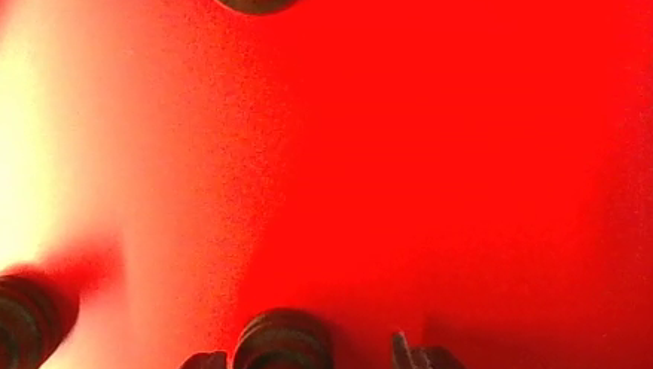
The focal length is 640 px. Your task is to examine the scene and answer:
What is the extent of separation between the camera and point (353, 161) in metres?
0.10

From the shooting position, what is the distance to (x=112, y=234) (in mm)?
100

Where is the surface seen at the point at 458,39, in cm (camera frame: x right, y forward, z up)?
(1.9, 9.4, 2.1)

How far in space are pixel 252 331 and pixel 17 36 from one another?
0.06 m

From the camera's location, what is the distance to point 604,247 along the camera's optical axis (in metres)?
0.10

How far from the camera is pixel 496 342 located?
0.10m

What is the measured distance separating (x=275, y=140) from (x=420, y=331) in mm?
38

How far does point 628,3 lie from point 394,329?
6.1 cm

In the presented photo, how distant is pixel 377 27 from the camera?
0.307 feet

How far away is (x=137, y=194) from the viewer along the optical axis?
0.323 ft

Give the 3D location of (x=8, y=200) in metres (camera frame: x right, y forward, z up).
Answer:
(-0.050, 0.099, -0.002)

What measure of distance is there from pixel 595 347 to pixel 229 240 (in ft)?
0.20

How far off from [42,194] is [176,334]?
0.03 metres

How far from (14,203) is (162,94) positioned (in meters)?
0.03

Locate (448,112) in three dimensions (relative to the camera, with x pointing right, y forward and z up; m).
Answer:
(0.018, 0.096, 0.011)

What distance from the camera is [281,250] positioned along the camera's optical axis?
0.330 feet

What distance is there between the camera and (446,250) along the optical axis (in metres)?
0.10

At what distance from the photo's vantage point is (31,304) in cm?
9.8
